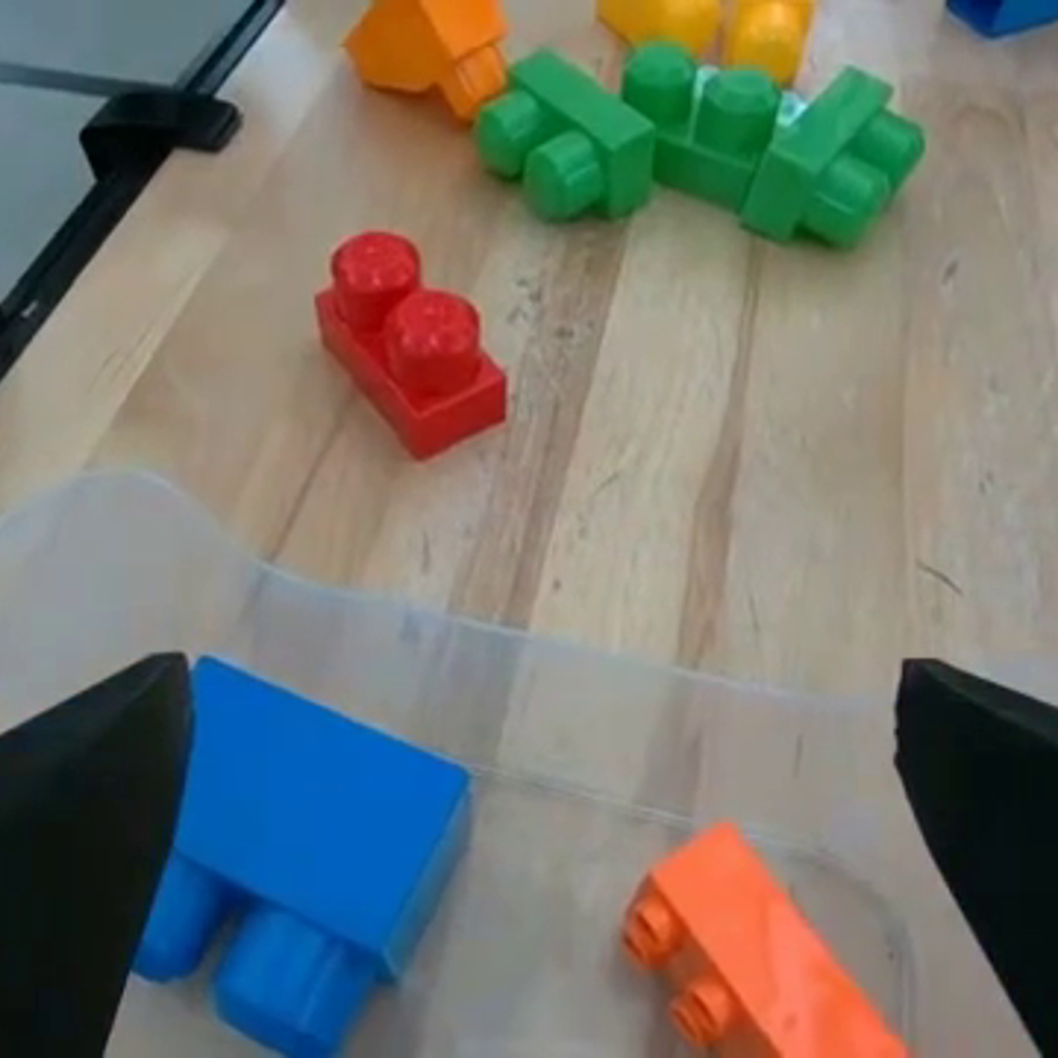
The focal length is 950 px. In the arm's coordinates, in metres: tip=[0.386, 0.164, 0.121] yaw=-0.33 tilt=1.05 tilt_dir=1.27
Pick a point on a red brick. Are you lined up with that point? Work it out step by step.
Red brick: at (412, 342)
Where the gripper would land if lowered straight down: (542, 975)
Offset right in the image ~ -0.027 m
Offset up in the image ~ 0.150 m
Image right, in the arm's axes = (cos(yaw), sin(yaw)) = (cos(-0.33), sin(-0.33)) = (0.946, -0.324)
Image up, in the arm's axes = (-sin(yaw), cos(yaw)) = (0.324, 0.946)
Move = offset right * image right + offset up * image up = -0.027 * (0.946, -0.324) + 0.150 * (0.324, 0.946) = (0.023, 0.151) m
Target = tip + move = (0.386, 0.164) + (0.023, 0.151) = (0.409, 0.315) m
Distance to move = sqrt(0.023**2 + 0.151**2) = 0.153 m
Lined up (within 0.02 m)? 0.153 >= 0.02, so no
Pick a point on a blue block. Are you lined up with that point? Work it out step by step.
Blue block: at (295, 850)
Where the gripper would land if lowered straight down: (542, 975)
Offset right in the image ~ -0.045 m
Offset up in the image ~ 0.011 m
Image right, in the arm's axes = (cos(yaw), sin(yaw)) = (cos(-0.33), sin(-0.33)) = (0.946, -0.324)
Image up, in the arm's axes = (-sin(yaw), cos(yaw)) = (0.324, 0.946)
Move = offset right * image right + offset up * image up = -0.045 * (0.946, -0.324) + 0.011 * (0.324, 0.946) = (-0.039, 0.025) m
Target = tip + move = (0.386, 0.164) + (-0.039, 0.025) = (0.347, 0.189) m
Distance to move = sqrt((-0.039)**2 + 0.025**2) = 0.046 m
Lined up (within 0.02 m)? 0.046 >= 0.02, so no
